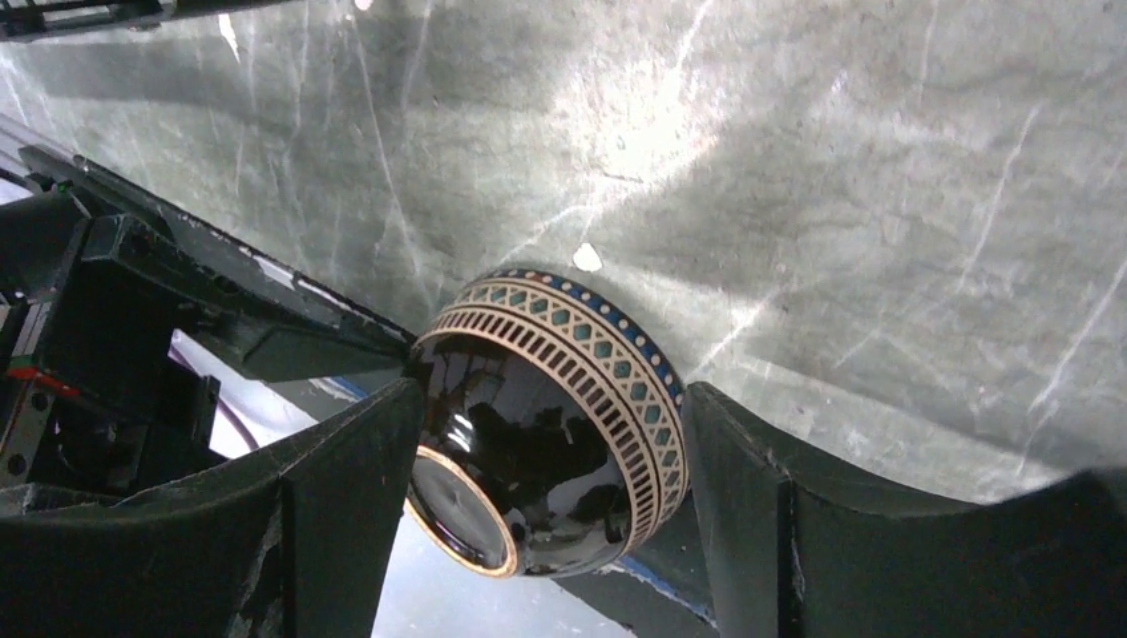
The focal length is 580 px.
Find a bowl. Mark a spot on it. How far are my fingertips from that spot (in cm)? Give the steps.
Where the fingertips would meet: at (551, 389), depth ≈ 14.9 cm
Bowl: at (549, 475), depth ≈ 16.1 cm
Ahead = object depth - fingertip depth = 16.1 - 14.9 = 1.2 cm
Right of the fingertips ≈ -0.1 cm
Down from the fingertips ≈ 2.6 cm
Distance = sqrt(ahead^2 + right^2 + down^2) = sqrt(1.2^2 + (-0.1)^2 + 2.6^2) = 2.9 cm
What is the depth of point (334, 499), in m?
0.10
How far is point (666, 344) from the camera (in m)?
0.18
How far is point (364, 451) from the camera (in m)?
0.11
